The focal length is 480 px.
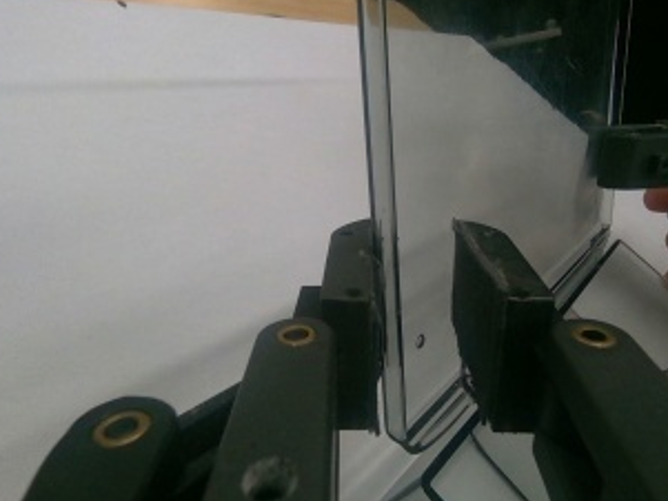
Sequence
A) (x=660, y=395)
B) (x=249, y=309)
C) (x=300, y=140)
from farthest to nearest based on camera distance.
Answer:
(x=300, y=140) → (x=249, y=309) → (x=660, y=395)

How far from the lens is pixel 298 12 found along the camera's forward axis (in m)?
0.406

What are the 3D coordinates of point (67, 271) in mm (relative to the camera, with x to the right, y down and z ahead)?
(-78, 6, 147)

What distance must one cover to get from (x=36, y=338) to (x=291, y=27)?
27.7 centimetres

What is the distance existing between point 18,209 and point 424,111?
0.131 m

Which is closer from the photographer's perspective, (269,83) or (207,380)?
(207,380)

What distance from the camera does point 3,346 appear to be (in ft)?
0.412

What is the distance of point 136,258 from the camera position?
0.523ft

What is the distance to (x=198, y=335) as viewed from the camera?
14.9 cm

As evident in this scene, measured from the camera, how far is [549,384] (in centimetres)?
7.2

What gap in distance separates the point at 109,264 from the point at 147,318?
0.022 m

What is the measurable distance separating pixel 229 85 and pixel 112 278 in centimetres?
14.0

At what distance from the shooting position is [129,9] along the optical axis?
0.851ft

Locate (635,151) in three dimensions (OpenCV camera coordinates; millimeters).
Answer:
(129, -42, 196)

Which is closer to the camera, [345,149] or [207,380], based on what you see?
[207,380]

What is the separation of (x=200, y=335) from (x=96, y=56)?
14.9 cm

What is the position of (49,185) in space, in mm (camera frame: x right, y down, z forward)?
(-93, -22, 165)

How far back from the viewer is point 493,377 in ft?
0.249

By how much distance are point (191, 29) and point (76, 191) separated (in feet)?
0.490

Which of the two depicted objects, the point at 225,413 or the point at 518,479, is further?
the point at 518,479

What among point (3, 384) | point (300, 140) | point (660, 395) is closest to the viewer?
point (660, 395)

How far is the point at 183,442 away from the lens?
6.4 cm

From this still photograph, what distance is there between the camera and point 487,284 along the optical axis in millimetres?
80
